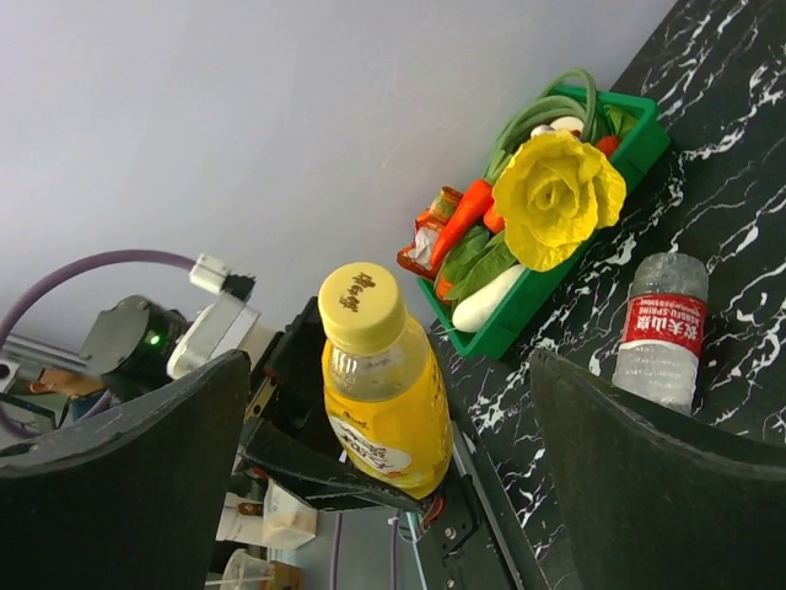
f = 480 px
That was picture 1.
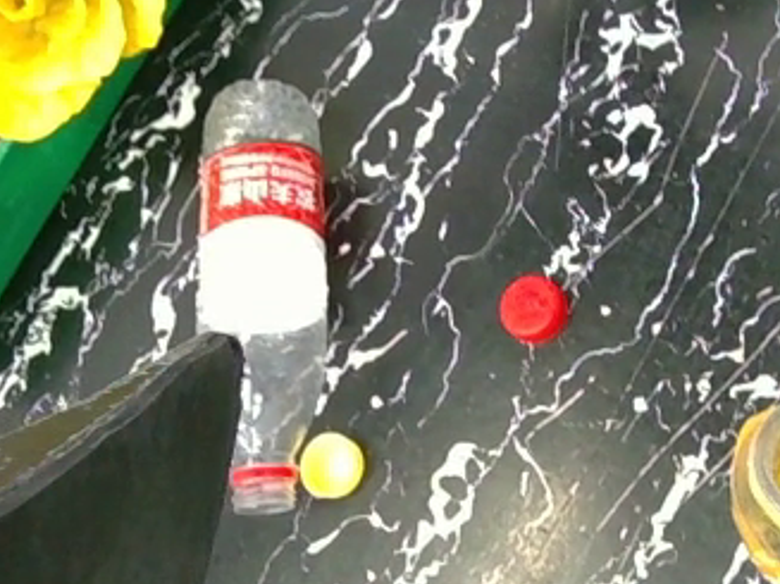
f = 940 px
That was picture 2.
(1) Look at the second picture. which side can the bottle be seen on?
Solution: left
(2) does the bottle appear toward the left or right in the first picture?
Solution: right
